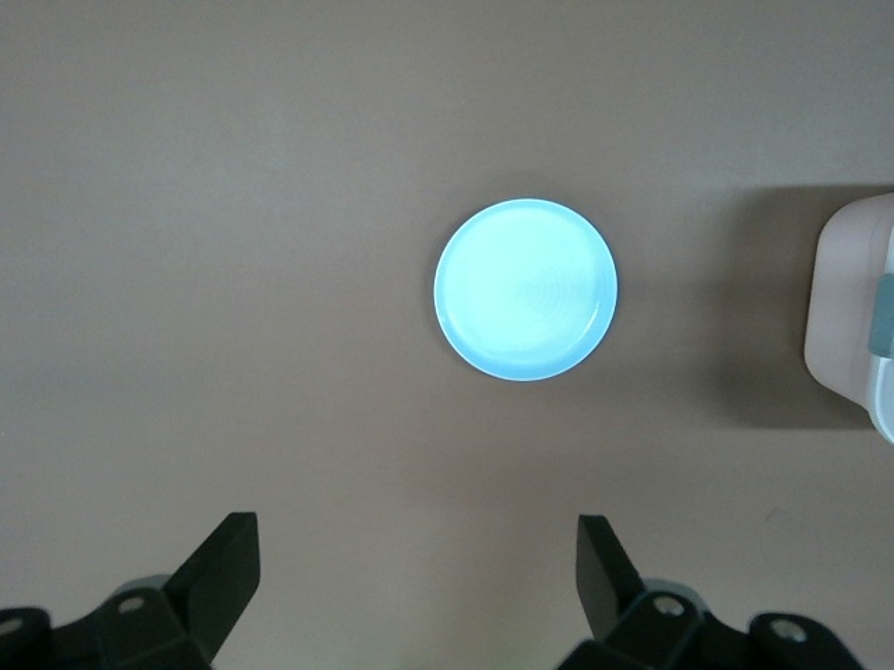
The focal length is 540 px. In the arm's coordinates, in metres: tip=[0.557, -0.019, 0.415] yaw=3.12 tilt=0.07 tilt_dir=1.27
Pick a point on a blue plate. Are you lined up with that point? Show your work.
Blue plate: at (525, 278)
Spot straight below the gripper: (449, 338)
Offset right in the picture ≈ 0.080 m
Offset up in the picture ≈ 0.061 m
Picture right, in the arm's axes = (cos(yaw), sin(yaw)) = (cos(3.12), sin(3.12)) = (-1.000, 0.022)
Picture up, in the arm's axes = (-sin(yaw), cos(yaw)) = (-0.022, -1.000)
Move = offset right × picture right + offset up × picture up = 0.080 × (-1.000, 0.022) + 0.061 × (-0.022, -1.000) = (-0.081, -0.059) m
New position = tip + move = (0.557, -0.019) + (-0.081, -0.059) = (0.476, -0.078) m
Length of the move = √((-0.081)² + (-0.059)²) = 0.100 m
Lined up (within 0.02 m)? 0.100 ≥ 0.02, so no
